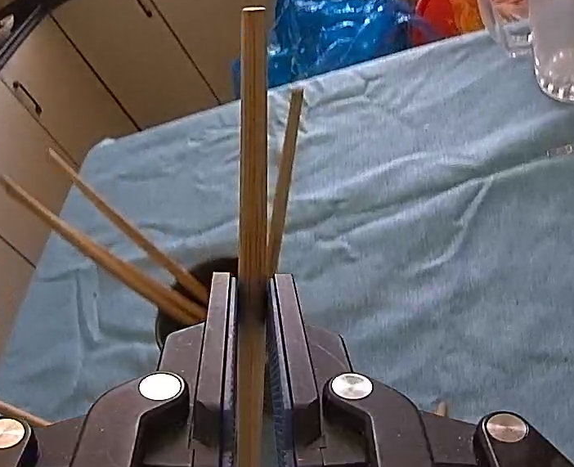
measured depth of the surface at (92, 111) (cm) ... 159.4
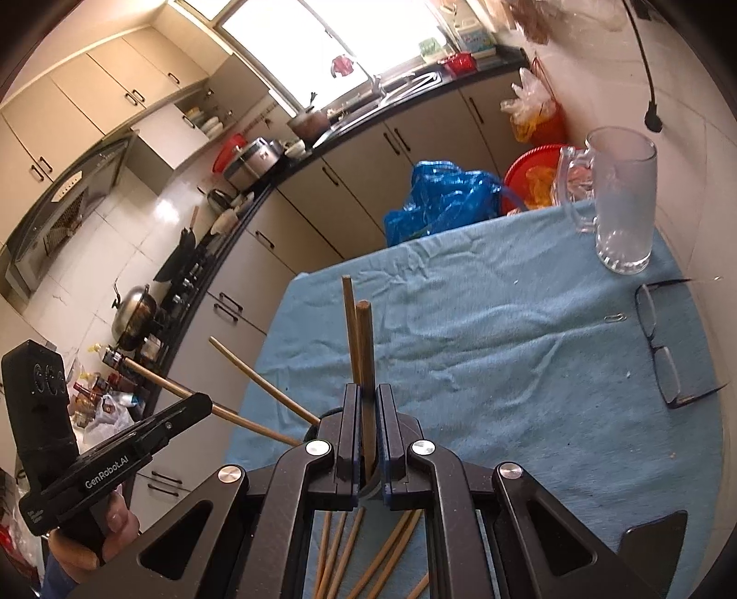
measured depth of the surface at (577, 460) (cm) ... 17.1
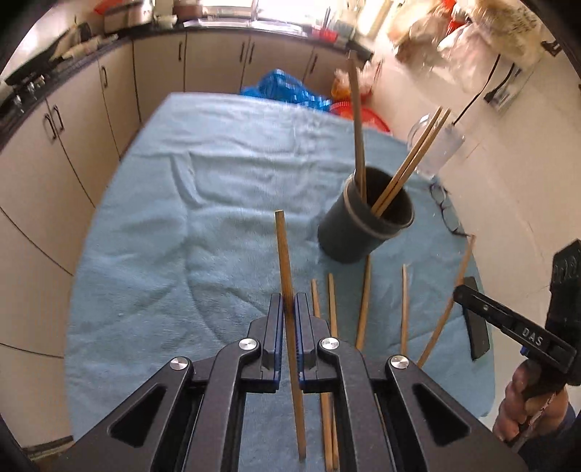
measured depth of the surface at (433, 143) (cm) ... 39.9
